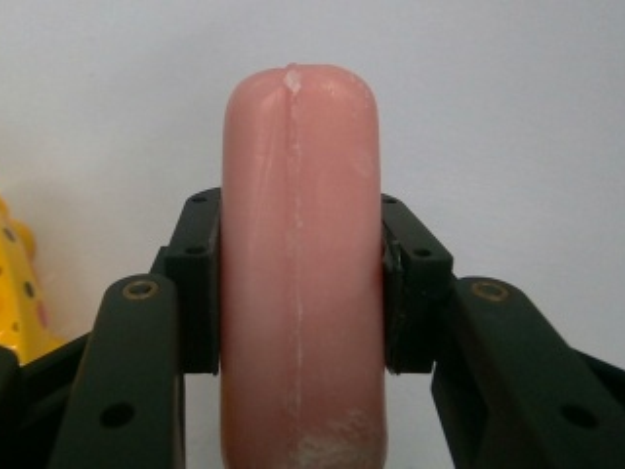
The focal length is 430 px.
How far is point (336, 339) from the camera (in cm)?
7.6
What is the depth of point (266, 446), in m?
0.077
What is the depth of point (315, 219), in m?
0.076
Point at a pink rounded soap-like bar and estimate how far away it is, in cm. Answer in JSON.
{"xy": [301, 339], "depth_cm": 7.6}
